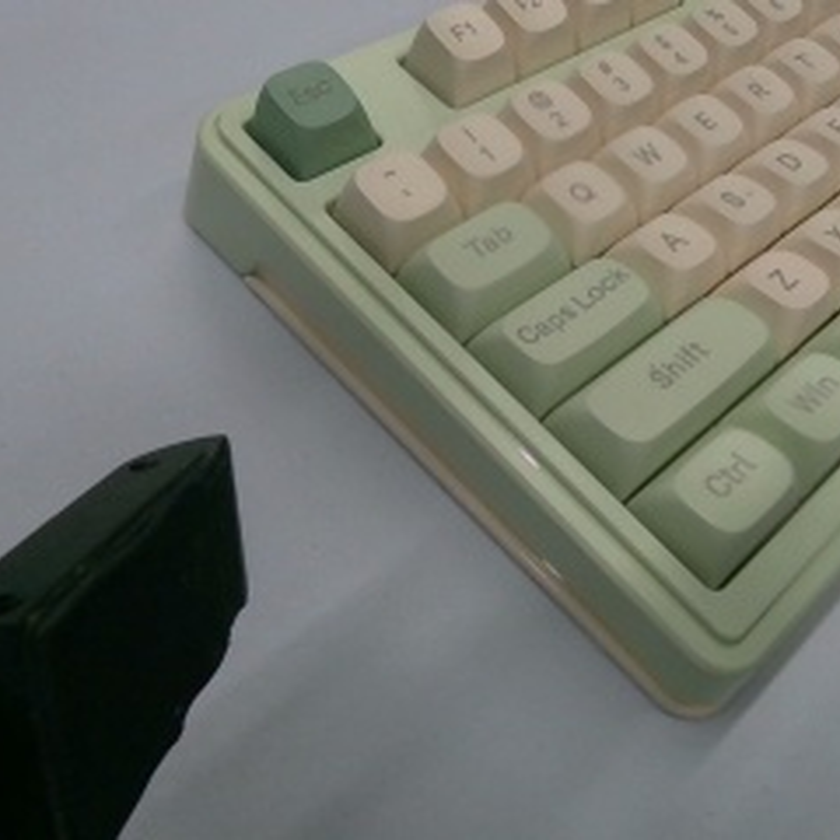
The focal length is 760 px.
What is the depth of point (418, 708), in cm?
11.9
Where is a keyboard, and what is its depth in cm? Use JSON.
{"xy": [673, 243], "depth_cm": 13.9}
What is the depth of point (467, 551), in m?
0.134
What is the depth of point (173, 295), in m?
0.161
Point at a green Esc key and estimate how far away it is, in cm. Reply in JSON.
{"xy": [309, 127], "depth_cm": 13.7}
